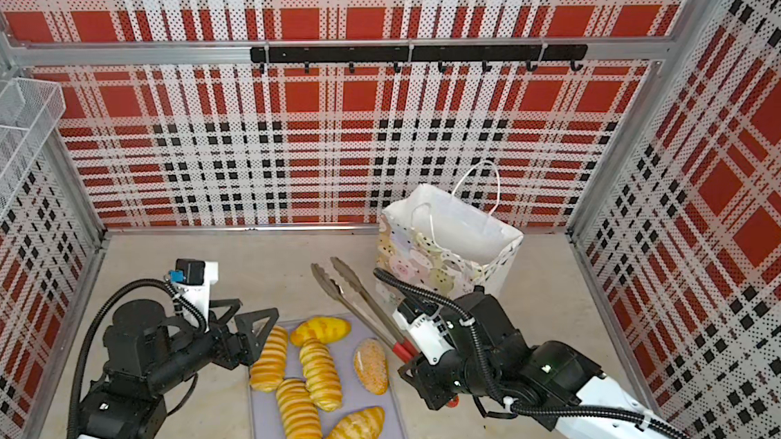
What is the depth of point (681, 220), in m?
0.927
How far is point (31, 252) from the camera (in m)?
1.013
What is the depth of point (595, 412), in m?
0.485
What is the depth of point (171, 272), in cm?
62.2
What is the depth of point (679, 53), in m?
0.895
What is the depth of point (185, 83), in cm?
98.1
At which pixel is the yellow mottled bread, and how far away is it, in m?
(325, 328), 1.013 m
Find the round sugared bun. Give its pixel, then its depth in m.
(371, 359), 0.950 m
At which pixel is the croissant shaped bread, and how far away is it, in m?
(354, 435), 0.863 m
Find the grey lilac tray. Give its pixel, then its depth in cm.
(333, 433), 87.5 cm
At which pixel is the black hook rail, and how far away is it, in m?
(397, 55), 0.900 m
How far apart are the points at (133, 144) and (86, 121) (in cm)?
9.9
